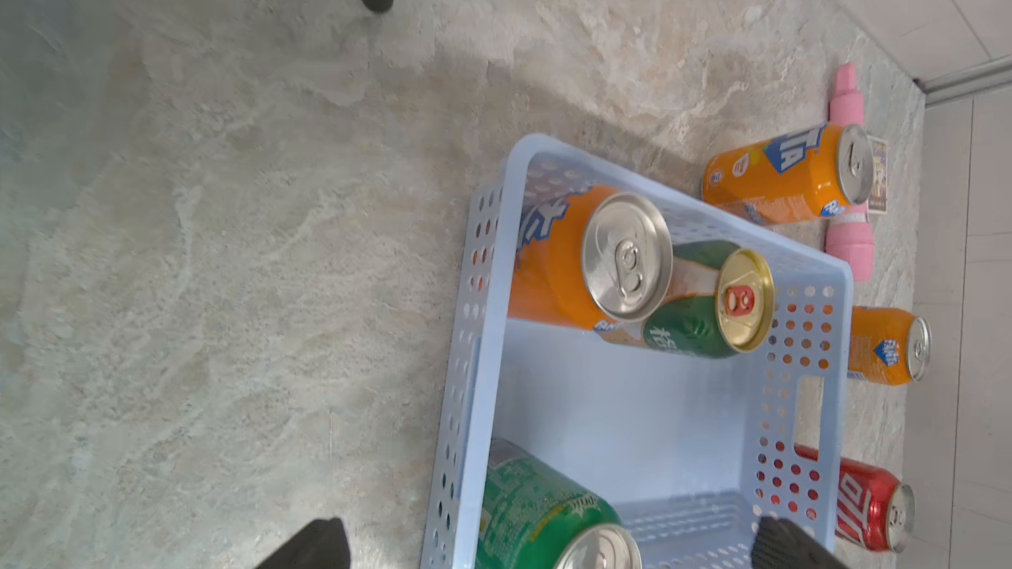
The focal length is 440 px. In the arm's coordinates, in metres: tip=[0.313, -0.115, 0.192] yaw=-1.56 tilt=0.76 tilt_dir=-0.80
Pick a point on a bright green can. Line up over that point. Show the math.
Bright green can: pixel (554, 553)
Spot straight below the gripper: (368, 391)
Offset right in the image ≈ 0.049 m
Offset up in the image ≈ -0.051 m
Image right, in the arm's axes = (cos(yaw), sin(yaw)) = (cos(-1.56), sin(-1.56)) = (0.011, -1.000)
Image up, in the arm's axes = (-sin(yaw), cos(yaw)) = (1.000, 0.011)
Move = offset right · image right + offset up · image up = 0.049 · (0.011, -1.000) + (-0.051) · (1.000, 0.011) = (-0.050, -0.050) m
New position = tip + move = (0.313, -0.115) + (-0.050, -0.050) = (0.263, -0.165) m
Distance to move = √((-0.050)² + (-0.050)²) = 0.071 m
Already lined up (within 0.02 m)? 0.071 ≥ 0.02, so no
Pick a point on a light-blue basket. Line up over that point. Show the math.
Light-blue basket: pixel (692, 204)
Spot straight below the gripper: (368, 391)
Offset right in the image ≈ 0.165 m
Offset up in the image ≈ 0.099 m
Image right, in the arm's axes = (cos(yaw), sin(yaw)) = (cos(-1.56), sin(-1.56)) = (0.011, -1.000)
Image up, in the arm's axes = (-sin(yaw), cos(yaw)) = (1.000, 0.011)
Move = offset right · image right + offset up · image up = 0.165 · (0.011, -1.000) + 0.099 · (1.000, 0.011) = (0.101, -0.164) m
New position = tip + move = (0.313, -0.115) + (0.101, -0.164) = (0.414, -0.279) m
Distance to move = √(0.101² + (-0.164)²) = 0.193 m
Already lined up (within 0.02 m)? 0.193 ≥ 0.02, so no
